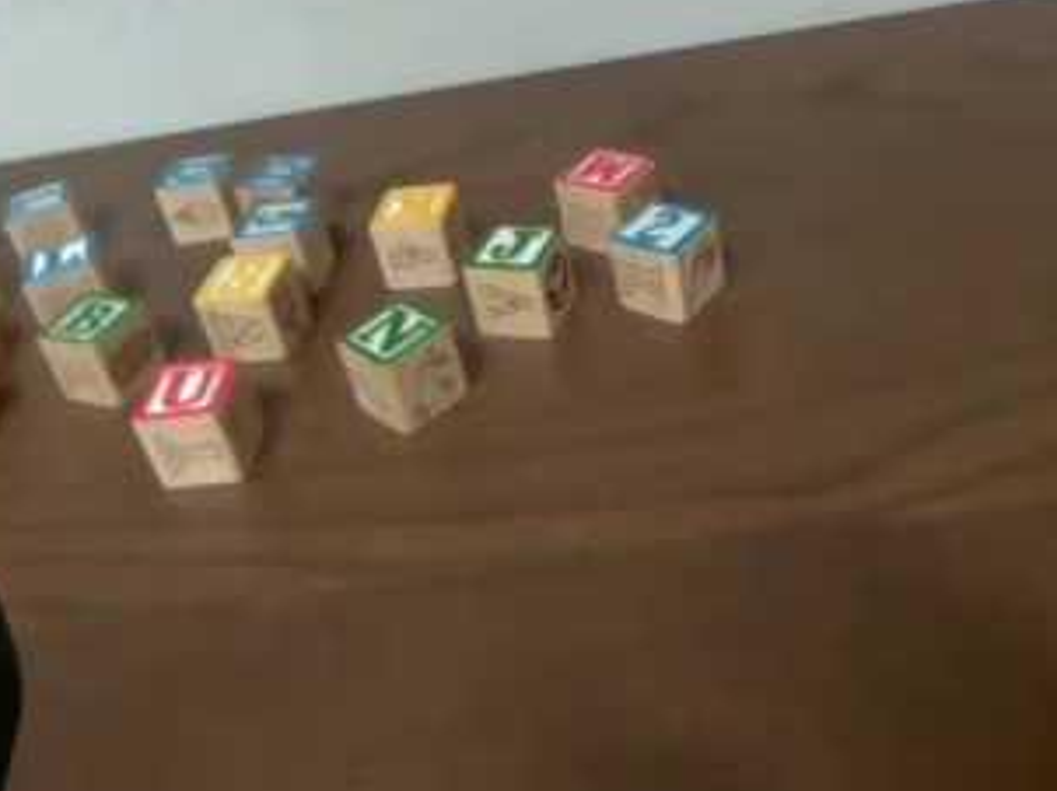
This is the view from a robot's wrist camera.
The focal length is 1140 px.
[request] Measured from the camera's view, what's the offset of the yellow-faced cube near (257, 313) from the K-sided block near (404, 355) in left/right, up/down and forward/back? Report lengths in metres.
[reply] Left 0.061 metres, up 0.010 metres, forward 0.050 metres.
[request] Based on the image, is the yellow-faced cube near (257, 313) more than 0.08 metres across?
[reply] No.
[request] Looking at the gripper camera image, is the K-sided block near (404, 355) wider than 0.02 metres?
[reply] Yes.
